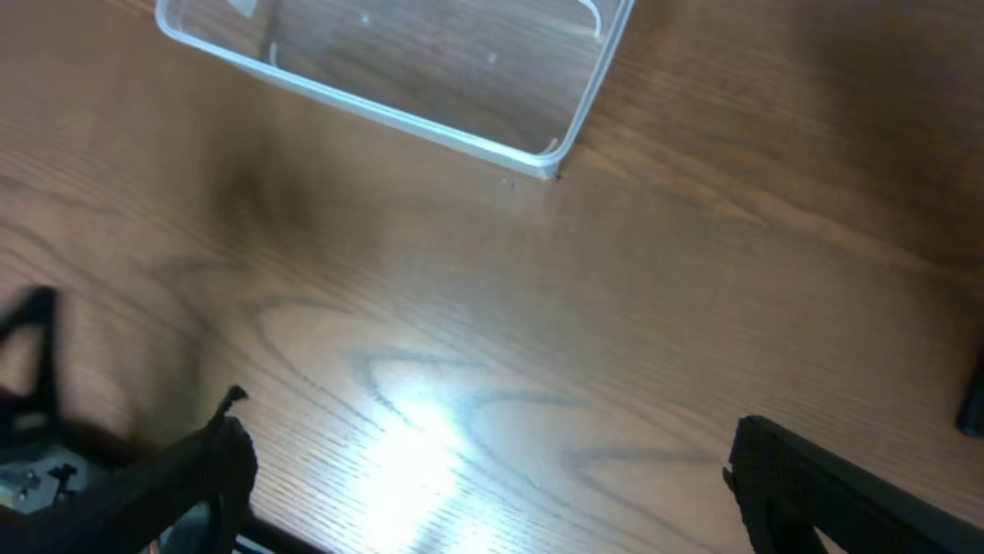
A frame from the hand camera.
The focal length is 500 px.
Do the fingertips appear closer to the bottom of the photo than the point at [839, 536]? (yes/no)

No

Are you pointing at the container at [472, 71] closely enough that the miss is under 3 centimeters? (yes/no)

No

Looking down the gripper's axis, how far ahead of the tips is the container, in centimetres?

38.1

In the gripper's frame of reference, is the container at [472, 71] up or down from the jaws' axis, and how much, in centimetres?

up: 5.3

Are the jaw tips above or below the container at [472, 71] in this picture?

Below

